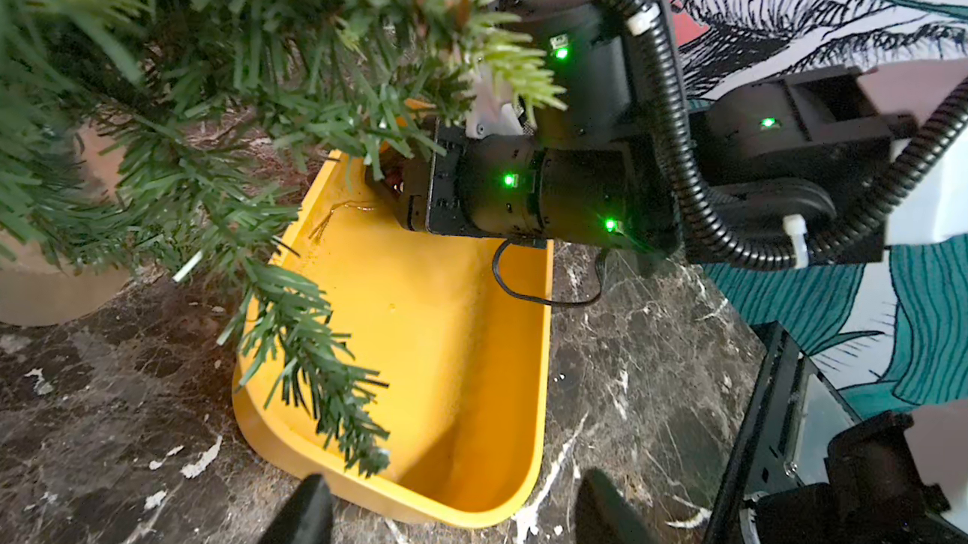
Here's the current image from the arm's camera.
Distance from the claw tips to the yellow rounded plastic tray @ (445,358) is estimated at 9.8 in.
